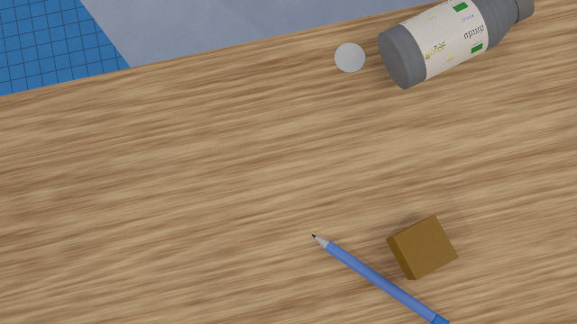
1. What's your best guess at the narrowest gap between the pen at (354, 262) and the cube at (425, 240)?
0.9 cm
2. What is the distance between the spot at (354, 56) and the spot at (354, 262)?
16.1 cm
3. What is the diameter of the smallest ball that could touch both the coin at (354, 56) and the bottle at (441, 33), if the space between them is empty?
1.2 cm
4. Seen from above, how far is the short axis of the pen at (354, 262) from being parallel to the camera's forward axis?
34°
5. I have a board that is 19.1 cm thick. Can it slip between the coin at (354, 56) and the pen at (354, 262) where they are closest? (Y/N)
N
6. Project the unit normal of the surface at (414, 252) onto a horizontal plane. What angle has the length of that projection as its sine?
0°
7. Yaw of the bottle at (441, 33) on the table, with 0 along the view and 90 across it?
62°
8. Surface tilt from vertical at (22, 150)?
90°
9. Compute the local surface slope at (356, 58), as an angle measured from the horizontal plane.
0°
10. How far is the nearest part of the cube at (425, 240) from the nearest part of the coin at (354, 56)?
12.6 cm
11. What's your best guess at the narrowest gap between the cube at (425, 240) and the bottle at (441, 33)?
9.6 cm
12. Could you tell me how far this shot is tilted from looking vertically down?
10°
